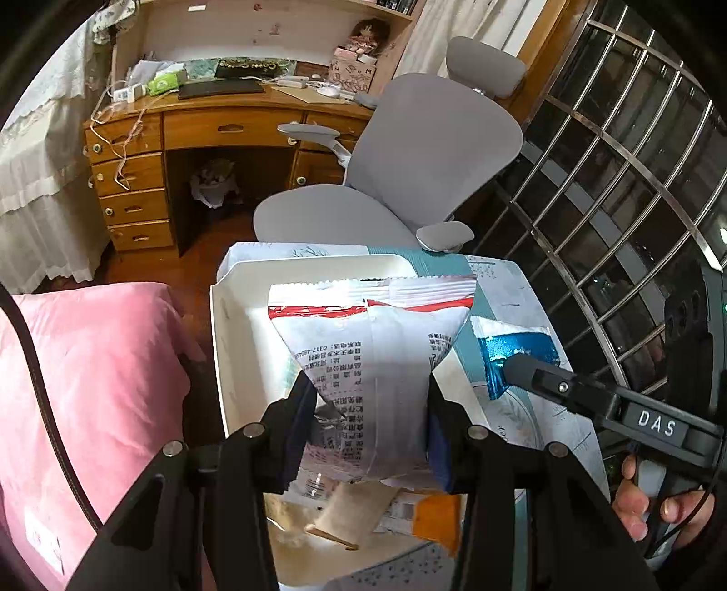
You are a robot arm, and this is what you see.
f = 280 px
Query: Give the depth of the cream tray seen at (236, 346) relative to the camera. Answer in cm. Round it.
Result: 31 cm
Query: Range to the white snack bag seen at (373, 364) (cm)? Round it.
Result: 9 cm
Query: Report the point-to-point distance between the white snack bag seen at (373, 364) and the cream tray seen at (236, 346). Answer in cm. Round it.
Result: 27 cm
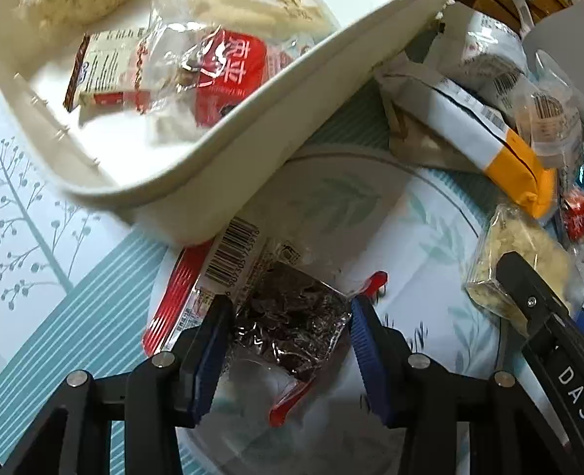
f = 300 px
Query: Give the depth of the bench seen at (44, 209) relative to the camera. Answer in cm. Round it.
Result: 13 cm
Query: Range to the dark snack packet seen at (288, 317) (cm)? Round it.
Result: 12 cm
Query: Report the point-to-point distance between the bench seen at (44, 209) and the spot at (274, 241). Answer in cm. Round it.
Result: 13 cm
